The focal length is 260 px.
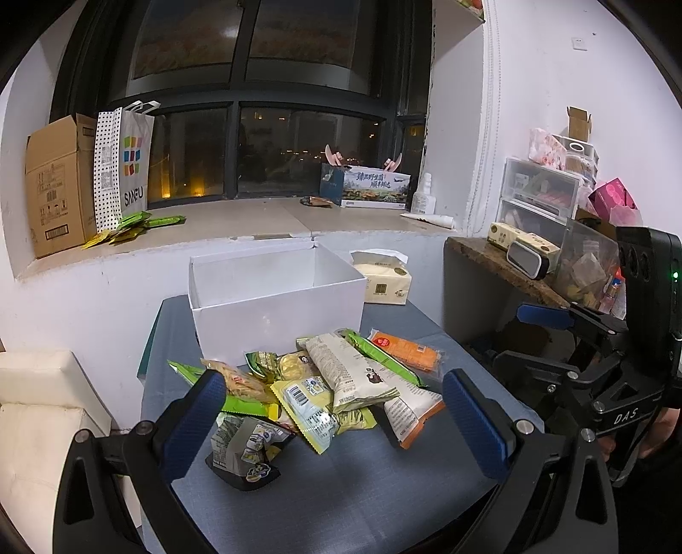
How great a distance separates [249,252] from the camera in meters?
0.525

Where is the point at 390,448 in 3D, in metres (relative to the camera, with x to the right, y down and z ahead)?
(0.070, 0.199, 0.293)

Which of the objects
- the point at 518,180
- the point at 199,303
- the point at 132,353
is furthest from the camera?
the point at 518,180

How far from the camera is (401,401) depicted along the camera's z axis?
29.4 centimetres

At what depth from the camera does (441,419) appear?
0.336 meters

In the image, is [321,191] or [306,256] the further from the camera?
[321,191]

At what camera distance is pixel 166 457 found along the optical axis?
2.24 inches

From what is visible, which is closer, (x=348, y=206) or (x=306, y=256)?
(x=306, y=256)

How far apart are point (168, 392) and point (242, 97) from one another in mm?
1048

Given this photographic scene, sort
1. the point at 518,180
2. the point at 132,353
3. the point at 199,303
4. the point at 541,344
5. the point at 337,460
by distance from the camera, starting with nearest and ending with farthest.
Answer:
the point at 337,460, the point at 199,303, the point at 132,353, the point at 518,180, the point at 541,344

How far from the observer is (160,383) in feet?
1.083

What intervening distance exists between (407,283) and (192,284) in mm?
450

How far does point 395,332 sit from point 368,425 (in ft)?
0.791

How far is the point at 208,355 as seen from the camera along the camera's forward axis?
0.357m

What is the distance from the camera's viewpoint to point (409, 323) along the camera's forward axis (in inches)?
21.77

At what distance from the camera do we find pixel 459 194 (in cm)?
81.8

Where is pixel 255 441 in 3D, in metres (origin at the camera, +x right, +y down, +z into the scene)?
(-0.083, 0.150, 0.230)

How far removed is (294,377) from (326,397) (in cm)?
8.1

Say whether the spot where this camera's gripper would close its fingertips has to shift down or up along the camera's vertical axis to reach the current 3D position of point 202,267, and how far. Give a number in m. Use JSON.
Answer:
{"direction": "up", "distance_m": 0.091}

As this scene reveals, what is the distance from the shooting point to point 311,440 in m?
0.263

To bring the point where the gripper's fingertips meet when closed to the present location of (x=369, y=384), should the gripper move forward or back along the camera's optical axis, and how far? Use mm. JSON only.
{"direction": "forward", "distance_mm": 144}

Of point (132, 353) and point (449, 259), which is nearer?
point (132, 353)

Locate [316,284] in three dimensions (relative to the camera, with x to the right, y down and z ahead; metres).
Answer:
(-0.049, -0.025, 0.629)

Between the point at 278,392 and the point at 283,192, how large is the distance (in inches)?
38.57

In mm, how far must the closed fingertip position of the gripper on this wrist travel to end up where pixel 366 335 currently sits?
376

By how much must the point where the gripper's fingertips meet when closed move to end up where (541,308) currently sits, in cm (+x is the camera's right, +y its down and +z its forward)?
(18.5, -2.3, 5.3)

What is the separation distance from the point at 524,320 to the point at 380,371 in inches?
7.72
